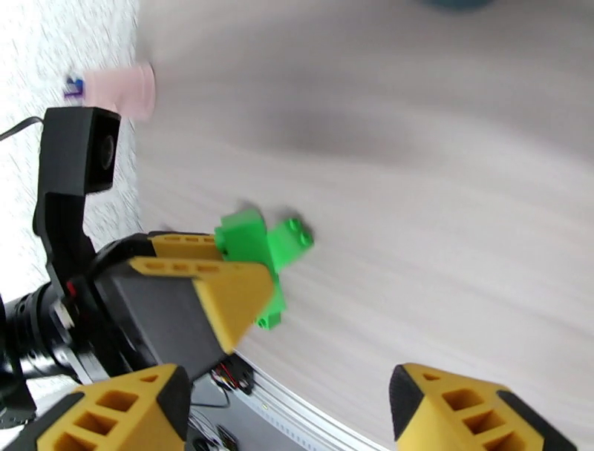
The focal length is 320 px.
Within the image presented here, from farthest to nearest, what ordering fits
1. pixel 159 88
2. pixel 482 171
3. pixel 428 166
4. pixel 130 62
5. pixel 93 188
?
1. pixel 130 62
2. pixel 159 88
3. pixel 428 166
4. pixel 482 171
5. pixel 93 188

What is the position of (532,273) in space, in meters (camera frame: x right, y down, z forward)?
(0.151, 0.028, 0.150)

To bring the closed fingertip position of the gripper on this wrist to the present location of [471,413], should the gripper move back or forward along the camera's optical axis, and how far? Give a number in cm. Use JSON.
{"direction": "back", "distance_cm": 3.4}

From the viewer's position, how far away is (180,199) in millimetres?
416

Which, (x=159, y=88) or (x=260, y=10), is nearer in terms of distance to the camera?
(x=260, y=10)

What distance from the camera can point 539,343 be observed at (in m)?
0.150

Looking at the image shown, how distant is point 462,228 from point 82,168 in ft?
0.706

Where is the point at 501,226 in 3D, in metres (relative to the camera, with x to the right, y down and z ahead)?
(0.128, -0.002, 0.160)

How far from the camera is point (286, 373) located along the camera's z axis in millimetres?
359

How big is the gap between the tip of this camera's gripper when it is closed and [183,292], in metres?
0.057

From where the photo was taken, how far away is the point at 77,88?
311mm

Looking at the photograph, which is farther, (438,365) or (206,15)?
(206,15)

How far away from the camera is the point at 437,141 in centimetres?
17.5

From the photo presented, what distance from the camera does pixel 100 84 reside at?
0.326 m

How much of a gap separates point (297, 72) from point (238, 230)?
0.146 metres

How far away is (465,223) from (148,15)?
0.527 meters

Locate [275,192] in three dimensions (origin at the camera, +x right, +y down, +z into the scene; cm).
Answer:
(-1.6, -3.4, 28.4)

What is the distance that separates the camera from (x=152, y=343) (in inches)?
4.58

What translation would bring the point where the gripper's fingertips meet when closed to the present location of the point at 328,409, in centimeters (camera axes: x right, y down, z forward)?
(3.9, 16.4, 23.5)

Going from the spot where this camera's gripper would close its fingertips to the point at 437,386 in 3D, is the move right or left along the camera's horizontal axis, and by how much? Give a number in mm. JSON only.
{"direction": "right", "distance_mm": 37}

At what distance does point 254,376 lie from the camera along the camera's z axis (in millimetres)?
419

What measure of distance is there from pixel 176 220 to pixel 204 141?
0.153 m

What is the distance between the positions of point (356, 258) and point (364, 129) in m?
0.100

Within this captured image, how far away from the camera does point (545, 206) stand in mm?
136

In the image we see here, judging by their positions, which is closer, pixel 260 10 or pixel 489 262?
pixel 489 262

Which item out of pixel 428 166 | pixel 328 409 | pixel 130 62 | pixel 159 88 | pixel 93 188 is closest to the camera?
pixel 93 188

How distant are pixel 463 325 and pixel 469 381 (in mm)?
147
